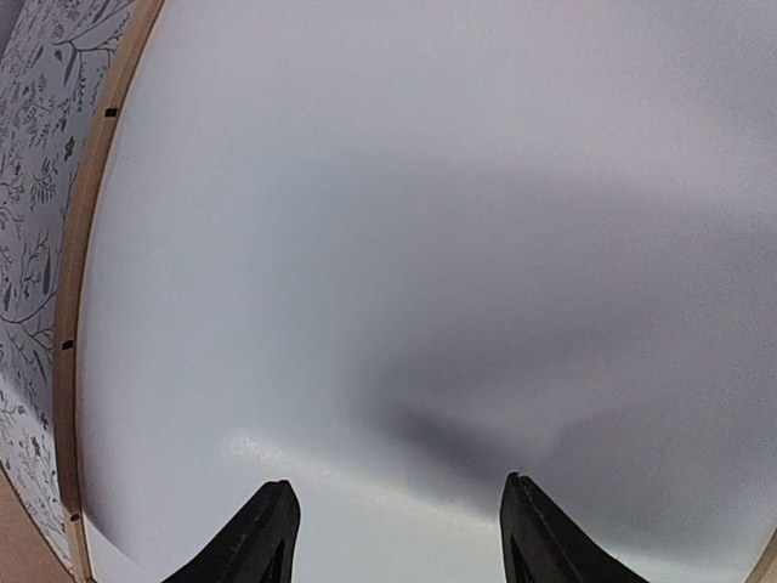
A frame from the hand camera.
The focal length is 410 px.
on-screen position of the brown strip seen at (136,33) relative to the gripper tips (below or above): Above.
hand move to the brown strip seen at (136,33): 13 centimeters to the left / 14 centimeters up / 14 centimeters forward.
